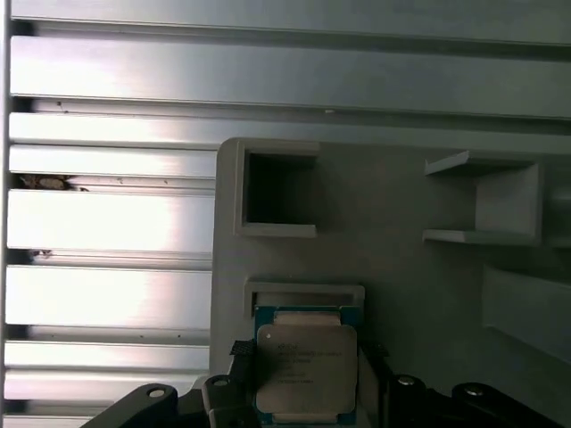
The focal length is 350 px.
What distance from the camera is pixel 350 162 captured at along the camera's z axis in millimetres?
179

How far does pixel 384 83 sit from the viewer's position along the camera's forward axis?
0.185 metres

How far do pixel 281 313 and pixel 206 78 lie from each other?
124mm

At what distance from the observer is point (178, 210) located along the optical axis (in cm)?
18.3

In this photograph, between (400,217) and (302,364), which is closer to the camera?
(302,364)

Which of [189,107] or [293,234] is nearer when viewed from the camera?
[293,234]

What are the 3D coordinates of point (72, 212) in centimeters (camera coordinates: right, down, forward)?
(-11.1, -0.3, 18.2)

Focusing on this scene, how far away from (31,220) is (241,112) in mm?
123

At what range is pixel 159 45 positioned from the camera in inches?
7.15

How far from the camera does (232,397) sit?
3.81 inches

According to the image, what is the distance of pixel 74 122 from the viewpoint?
0.182 m

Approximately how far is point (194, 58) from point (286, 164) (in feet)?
0.254

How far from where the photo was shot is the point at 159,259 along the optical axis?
18.4cm

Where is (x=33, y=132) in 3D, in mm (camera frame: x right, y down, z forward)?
(-131, -45, 181)

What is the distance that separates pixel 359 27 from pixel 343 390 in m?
0.177

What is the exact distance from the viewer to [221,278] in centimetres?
17.8

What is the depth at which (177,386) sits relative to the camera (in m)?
0.186

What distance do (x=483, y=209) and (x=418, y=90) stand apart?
0.070 m

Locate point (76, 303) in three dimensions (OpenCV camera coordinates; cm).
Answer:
(-11.0, 4.5, 18.3)

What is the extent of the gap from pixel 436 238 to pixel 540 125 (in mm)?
92

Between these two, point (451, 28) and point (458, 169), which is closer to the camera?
point (458, 169)
